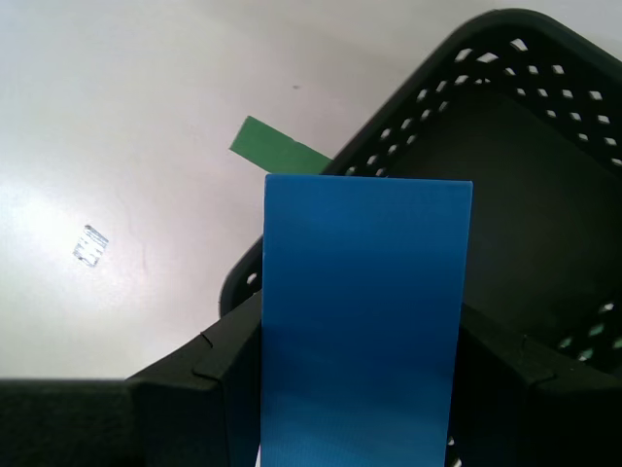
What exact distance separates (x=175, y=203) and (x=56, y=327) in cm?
13.6

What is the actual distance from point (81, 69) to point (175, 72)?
0.291 ft

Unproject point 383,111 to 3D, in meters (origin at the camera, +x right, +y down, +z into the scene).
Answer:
(0.028, -0.053, 0.159)

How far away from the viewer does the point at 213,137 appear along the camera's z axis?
250 mm

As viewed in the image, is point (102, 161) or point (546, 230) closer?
point (546, 230)

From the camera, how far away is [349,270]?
7.8 centimetres

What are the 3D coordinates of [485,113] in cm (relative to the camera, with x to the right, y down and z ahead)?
(9.4, -6.8, 20.8)

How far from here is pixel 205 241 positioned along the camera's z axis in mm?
247

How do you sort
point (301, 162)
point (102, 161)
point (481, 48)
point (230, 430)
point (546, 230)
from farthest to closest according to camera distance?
point (102, 161), point (301, 162), point (546, 230), point (481, 48), point (230, 430)

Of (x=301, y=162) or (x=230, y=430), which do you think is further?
(x=301, y=162)

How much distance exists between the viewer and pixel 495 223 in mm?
202

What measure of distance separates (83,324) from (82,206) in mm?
87

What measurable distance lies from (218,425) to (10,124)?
0.366m

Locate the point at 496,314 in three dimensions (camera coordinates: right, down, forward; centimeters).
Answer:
(9.6, 4.2, 19.9)

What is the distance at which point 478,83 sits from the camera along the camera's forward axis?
0.660 feet

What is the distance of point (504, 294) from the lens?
198mm

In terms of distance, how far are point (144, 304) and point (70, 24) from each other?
0.759ft

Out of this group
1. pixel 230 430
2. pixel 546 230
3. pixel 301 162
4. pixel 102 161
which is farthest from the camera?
pixel 102 161

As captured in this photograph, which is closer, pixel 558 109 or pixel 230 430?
pixel 230 430

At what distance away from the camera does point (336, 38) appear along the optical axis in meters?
0.230

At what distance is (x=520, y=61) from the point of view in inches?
6.58

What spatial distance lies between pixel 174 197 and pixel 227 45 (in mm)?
109

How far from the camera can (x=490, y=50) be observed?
0.546 ft
